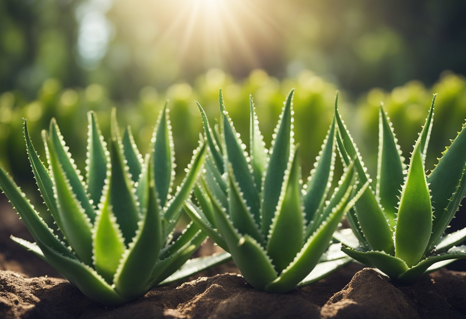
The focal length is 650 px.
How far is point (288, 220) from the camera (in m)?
1.18
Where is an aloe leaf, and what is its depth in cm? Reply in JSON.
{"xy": [368, 198], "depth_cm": 128.1}
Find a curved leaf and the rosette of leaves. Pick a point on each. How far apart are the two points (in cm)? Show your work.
Curved leaf: pixel (277, 165), depth ≈ 127.5 cm
Rosette of leaves: pixel (271, 203), depth ≈ 126.6 cm
Gap across the image ≈ 7.5 cm
Depth gap = 127.5 - 126.6 = 0.9 cm
Total distance = √(gap across the image² + depth gap²) = √(7.5² + 0.9²) = 7.6 cm
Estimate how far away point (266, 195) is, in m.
1.27
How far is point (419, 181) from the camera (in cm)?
123.4
